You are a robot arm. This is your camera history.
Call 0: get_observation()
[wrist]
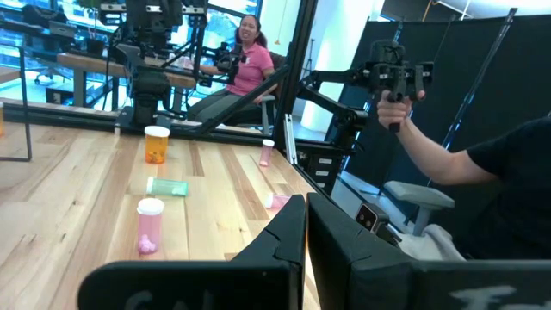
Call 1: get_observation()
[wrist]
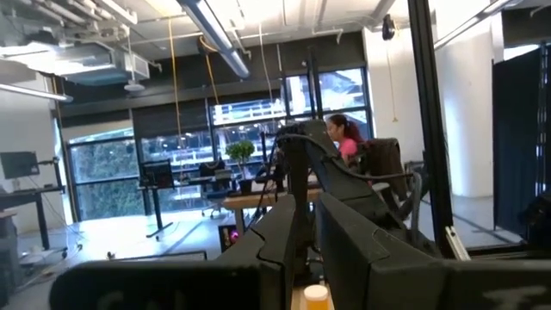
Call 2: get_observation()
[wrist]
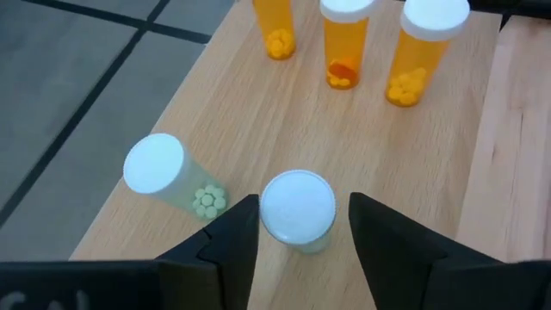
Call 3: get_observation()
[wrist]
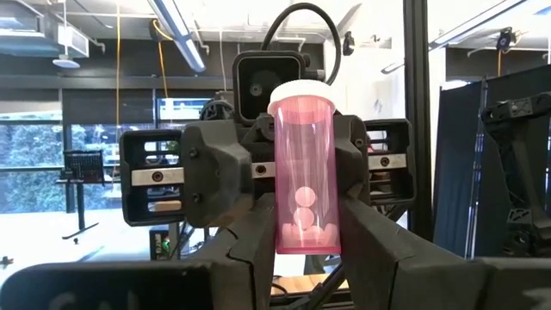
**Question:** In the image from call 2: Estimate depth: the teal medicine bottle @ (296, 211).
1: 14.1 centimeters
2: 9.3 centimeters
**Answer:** 2

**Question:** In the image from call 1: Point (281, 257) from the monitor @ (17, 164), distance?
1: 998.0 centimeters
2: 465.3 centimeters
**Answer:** 2

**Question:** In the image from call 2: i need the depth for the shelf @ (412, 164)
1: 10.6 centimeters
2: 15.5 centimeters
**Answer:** 2

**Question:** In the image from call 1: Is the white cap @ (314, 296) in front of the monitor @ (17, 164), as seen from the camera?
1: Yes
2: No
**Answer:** 1

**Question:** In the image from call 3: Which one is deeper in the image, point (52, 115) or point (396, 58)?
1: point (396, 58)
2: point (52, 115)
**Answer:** 1

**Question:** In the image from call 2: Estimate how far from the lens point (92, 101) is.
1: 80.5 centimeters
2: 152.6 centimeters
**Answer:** 2

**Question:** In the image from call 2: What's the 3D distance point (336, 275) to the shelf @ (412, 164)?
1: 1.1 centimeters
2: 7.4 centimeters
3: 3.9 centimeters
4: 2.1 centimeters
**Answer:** 2

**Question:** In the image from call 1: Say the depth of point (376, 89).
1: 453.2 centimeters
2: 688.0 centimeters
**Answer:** 1

